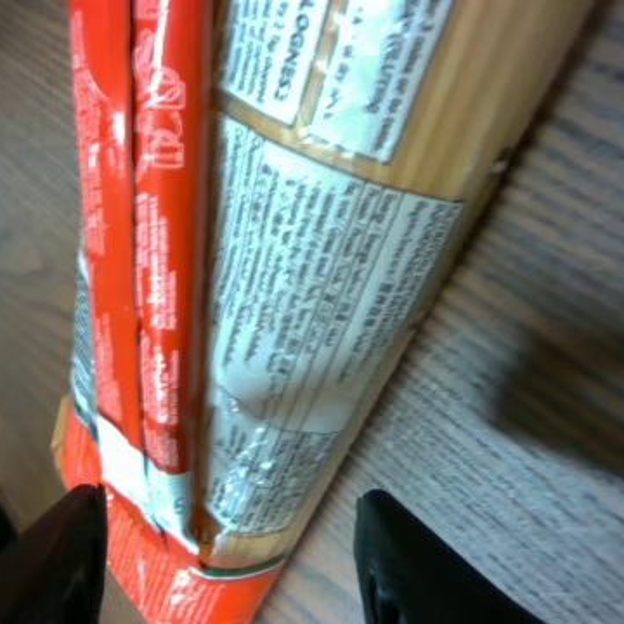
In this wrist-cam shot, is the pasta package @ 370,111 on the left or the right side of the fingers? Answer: Right.
